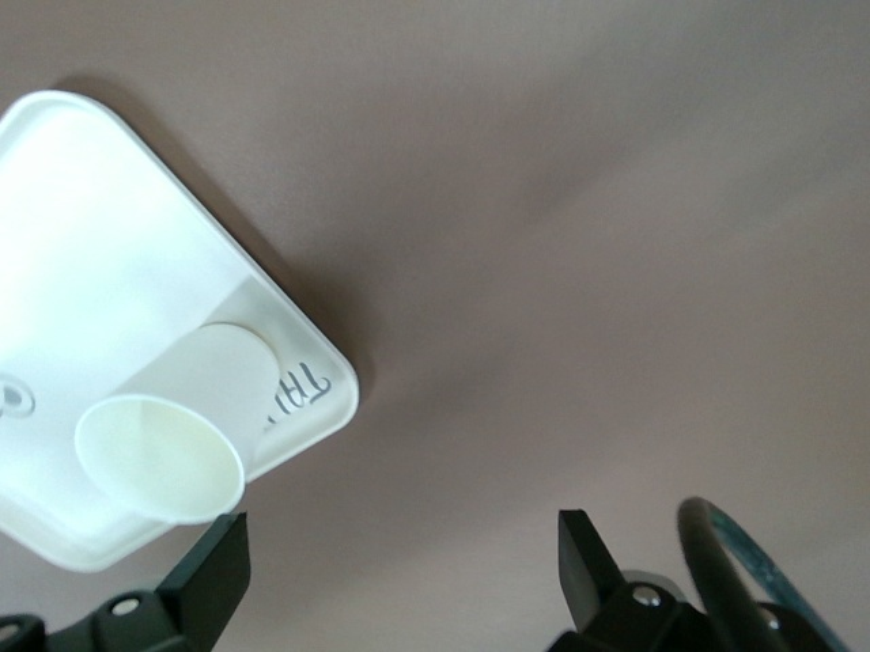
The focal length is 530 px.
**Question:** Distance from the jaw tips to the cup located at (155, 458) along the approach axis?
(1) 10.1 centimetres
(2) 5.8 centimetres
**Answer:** (1) 10.1 centimetres

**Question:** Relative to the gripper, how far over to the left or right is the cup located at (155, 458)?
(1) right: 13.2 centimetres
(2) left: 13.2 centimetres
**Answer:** (2) left: 13.2 centimetres

